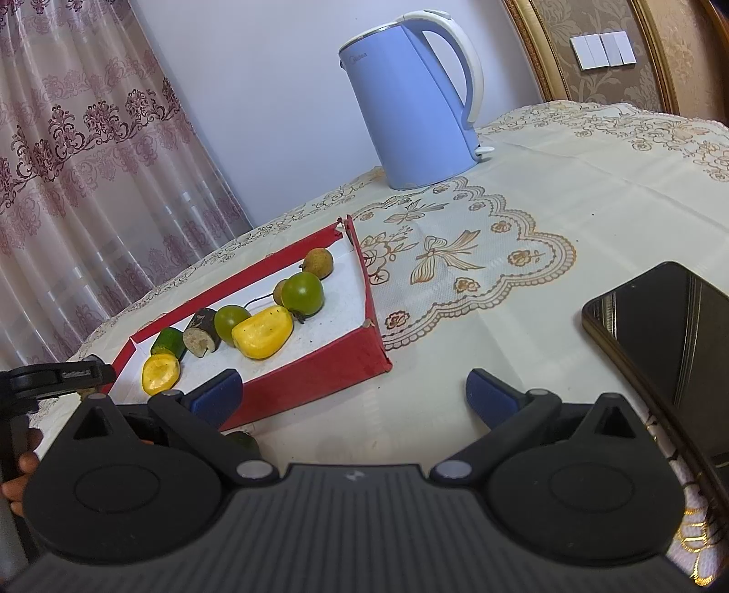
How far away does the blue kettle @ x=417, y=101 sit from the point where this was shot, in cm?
38.5
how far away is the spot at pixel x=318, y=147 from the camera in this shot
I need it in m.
1.154
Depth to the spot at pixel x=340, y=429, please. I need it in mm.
169
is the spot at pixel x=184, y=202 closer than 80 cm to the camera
no
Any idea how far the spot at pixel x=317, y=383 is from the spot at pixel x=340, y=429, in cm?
3.0
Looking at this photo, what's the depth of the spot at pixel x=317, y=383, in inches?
7.3
